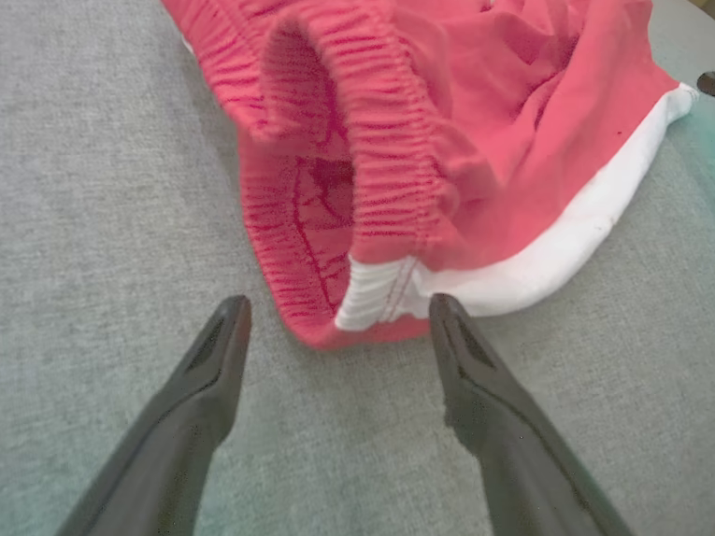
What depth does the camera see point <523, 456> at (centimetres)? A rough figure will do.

7 centimetres

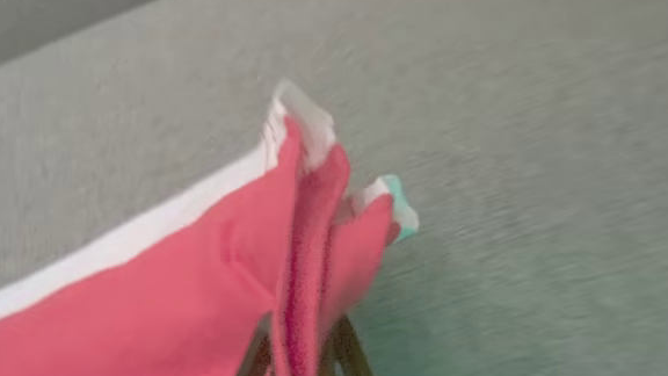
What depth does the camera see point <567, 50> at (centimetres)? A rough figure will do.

20 centimetres

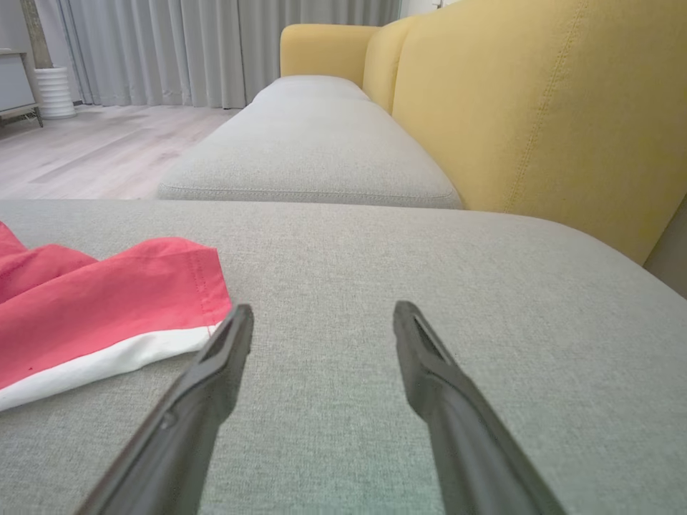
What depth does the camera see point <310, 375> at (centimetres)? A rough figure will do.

19 centimetres

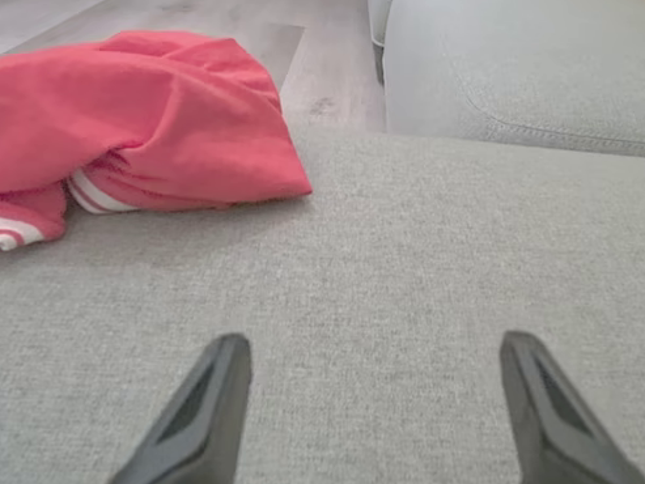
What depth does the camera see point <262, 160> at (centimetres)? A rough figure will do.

29 centimetres

